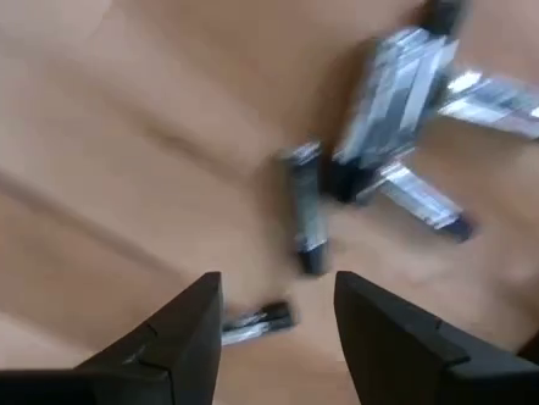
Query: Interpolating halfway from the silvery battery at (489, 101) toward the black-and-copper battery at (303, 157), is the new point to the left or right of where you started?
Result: Left
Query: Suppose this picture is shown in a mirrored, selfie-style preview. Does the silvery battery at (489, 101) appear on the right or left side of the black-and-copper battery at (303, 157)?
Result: Left
